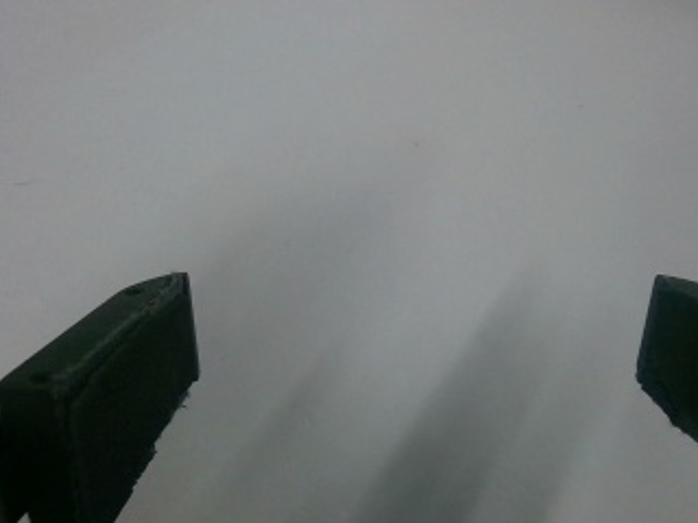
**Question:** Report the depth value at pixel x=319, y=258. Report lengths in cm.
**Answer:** Approximately 15.4 cm.

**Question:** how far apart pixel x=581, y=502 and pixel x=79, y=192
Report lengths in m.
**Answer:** Roughly 0.180 m in a straight line.

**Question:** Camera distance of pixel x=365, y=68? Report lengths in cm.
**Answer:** The camera is 19.5 cm from pixel x=365, y=68.

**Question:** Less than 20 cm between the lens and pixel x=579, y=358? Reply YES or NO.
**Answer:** YES

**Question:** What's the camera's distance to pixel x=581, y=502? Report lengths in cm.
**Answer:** 12.2 cm from the camera.

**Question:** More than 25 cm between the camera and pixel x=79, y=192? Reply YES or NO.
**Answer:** NO

